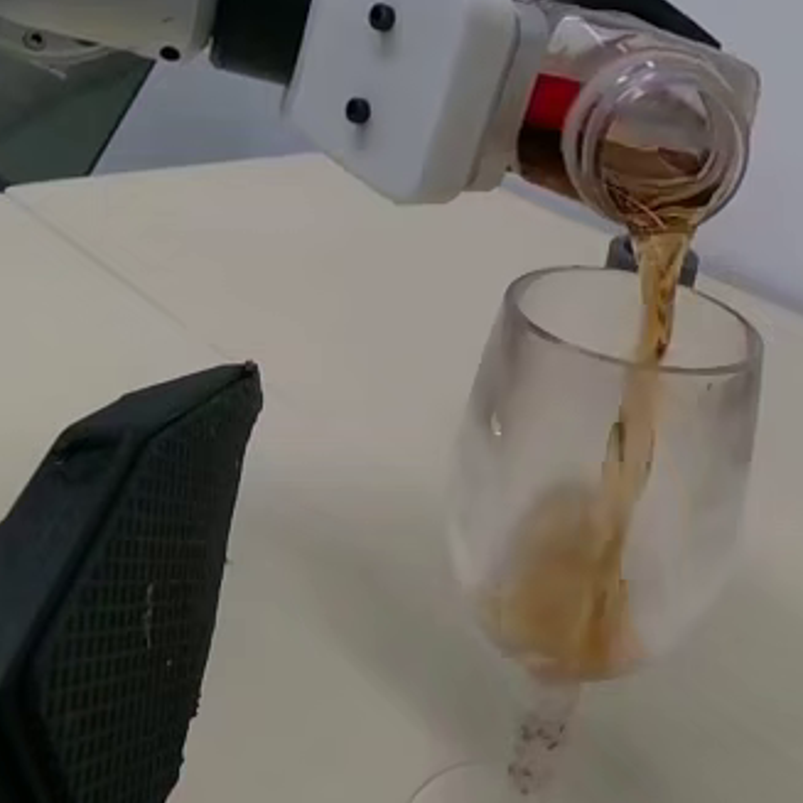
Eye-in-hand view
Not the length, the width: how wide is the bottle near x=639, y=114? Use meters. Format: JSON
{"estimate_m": 0.046}
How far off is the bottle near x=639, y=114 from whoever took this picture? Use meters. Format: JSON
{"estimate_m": 0.193}
